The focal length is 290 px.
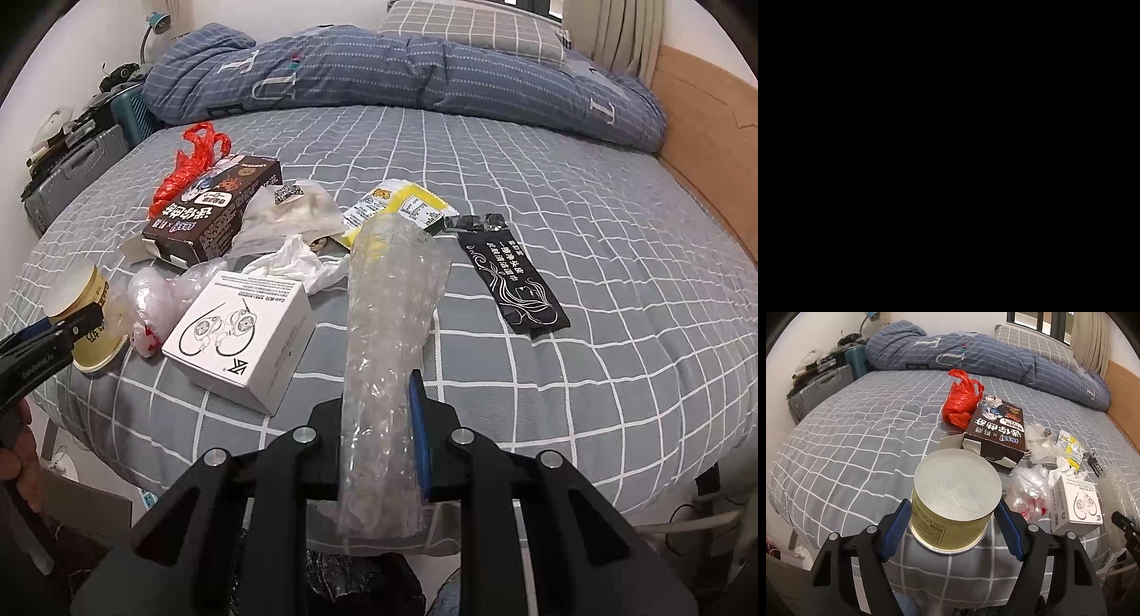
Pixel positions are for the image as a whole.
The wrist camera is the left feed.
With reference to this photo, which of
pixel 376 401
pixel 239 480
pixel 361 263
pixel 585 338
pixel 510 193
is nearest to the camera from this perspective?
pixel 239 480

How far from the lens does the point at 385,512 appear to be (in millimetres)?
71

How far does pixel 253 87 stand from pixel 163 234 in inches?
28.29

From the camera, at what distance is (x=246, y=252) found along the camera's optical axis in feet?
0.721

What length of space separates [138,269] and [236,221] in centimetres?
12.9

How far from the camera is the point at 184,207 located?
0.741 ft

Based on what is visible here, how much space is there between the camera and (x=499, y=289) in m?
0.214

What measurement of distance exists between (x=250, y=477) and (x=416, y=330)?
86 millimetres

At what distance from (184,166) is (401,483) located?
38.7 cm

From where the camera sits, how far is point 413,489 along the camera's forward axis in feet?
0.255

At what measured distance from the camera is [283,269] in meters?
0.196

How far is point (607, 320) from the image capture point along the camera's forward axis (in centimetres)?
20.7

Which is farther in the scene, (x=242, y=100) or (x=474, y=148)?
(x=242, y=100)

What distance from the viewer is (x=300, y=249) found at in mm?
213

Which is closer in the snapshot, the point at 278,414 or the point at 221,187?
the point at 278,414

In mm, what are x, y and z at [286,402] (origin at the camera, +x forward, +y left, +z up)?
(153, 57, -53)

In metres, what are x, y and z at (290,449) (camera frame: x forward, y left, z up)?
(0.071, 0.026, -0.039)
